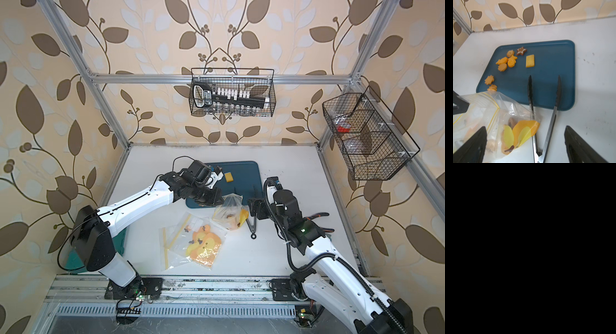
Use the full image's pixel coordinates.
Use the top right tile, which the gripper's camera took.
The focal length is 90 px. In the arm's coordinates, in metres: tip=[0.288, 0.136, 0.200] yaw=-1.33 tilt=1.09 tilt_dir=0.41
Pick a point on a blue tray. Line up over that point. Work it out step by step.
Blue tray: at (554, 67)
Going straight down, the gripper lands at: (545, 141)
Gap right in the picture ≈ 0.059 m
Gap up in the picture ≈ 0.216 m
Picture right, in the arm's axes = (cos(yaw), sin(yaw)) = (cos(-1.33), sin(-1.33)) = (0.238, -0.971)
Picture up, in the arm's axes = (-sin(yaw), cos(yaw)) = (0.971, 0.238)
Move = gap right * picture right + gap up * picture up = 0.059 * (0.238, -0.971) + 0.216 * (0.971, 0.238) = (0.224, -0.006) m
New position = tip + move = (0.288, 0.136) + (0.224, -0.006) = (0.512, 0.130) m
Distance to move = sqrt(0.224^2 + (-0.006)^2) = 0.224 m
Lined up before moving (within 0.02 m)? 0.224 >= 0.02, so no
